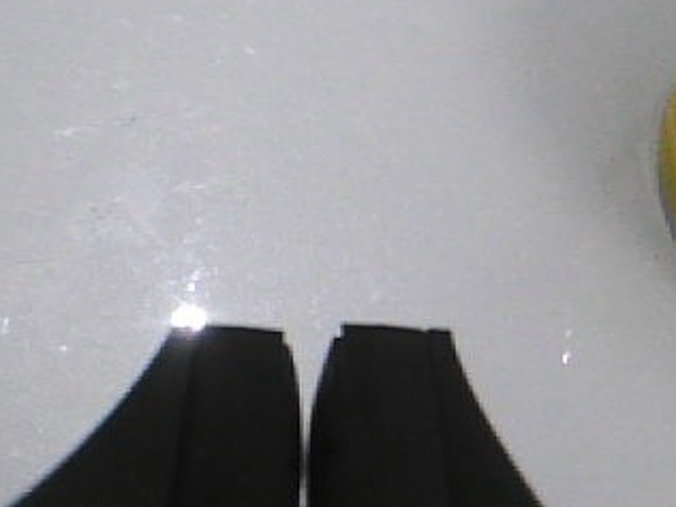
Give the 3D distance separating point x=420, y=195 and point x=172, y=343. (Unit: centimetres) 27.6 centimetres.
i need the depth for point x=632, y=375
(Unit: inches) 13.8 inches.
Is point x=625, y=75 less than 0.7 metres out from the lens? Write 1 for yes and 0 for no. 1
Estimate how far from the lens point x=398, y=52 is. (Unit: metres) 0.427 metres.
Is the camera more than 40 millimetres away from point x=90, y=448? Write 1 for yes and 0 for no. 1
